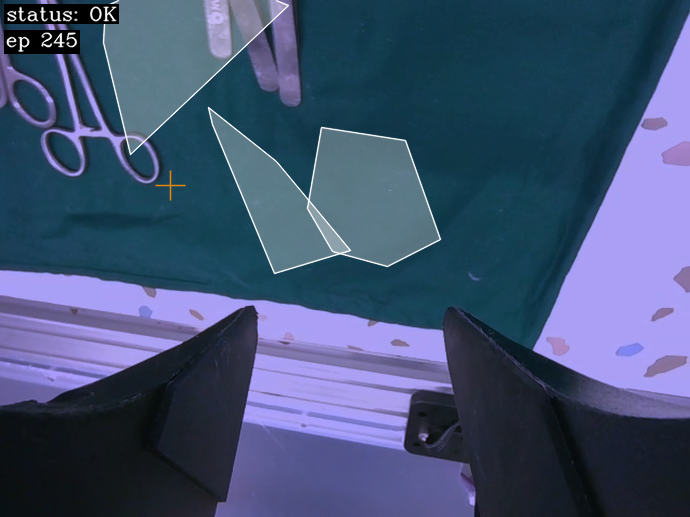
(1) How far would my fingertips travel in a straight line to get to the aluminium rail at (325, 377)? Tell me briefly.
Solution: 19.2 cm.
